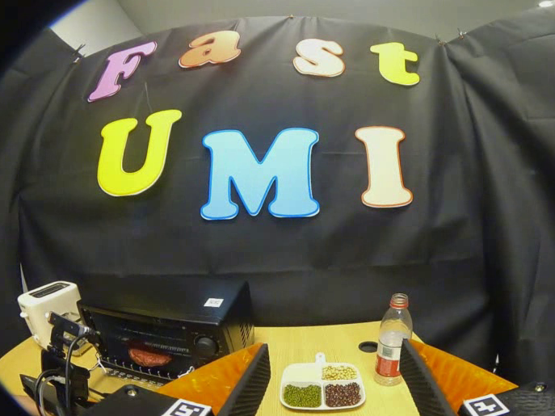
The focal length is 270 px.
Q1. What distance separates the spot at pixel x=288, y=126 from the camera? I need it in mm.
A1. Around 734 millimeters

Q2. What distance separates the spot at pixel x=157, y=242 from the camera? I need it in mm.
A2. Around 698 millimeters

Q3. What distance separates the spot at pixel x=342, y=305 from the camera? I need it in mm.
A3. Around 652 millimeters

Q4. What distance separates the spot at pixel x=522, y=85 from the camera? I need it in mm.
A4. Around 497 millimeters

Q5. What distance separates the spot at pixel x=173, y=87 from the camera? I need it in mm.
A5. Around 761 millimeters

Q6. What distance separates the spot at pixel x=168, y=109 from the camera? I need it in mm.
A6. Around 748 millimeters

